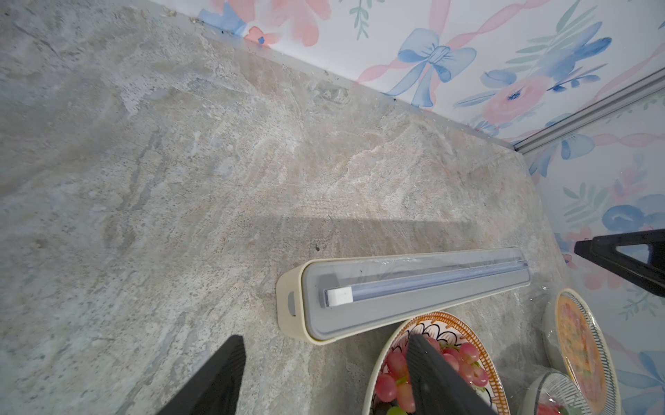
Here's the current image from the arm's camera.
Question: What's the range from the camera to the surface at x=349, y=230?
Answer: Roughly 268 mm

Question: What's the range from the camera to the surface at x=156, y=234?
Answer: Roughly 176 mm

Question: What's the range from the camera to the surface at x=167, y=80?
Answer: Roughly 216 mm

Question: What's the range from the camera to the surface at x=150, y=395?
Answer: Roughly 149 mm

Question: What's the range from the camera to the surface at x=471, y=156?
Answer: Roughly 490 mm

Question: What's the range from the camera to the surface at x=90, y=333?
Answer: Roughly 145 mm

